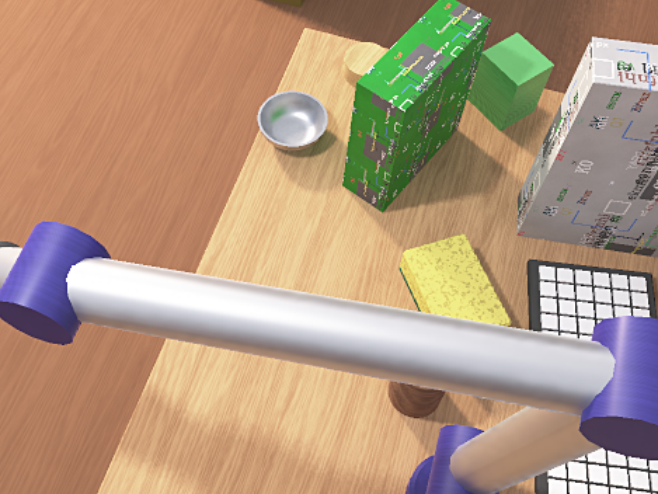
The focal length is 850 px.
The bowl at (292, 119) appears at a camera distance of 104.8 cm.
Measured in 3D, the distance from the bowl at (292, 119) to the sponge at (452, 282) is 29.2 cm.
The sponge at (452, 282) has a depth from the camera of 91.4 cm.
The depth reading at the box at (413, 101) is 83.5 cm.
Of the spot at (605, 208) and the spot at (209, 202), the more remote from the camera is the spot at (209, 202).
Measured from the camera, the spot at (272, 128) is 103.8 cm away.
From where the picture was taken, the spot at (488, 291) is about 91.2 cm away.
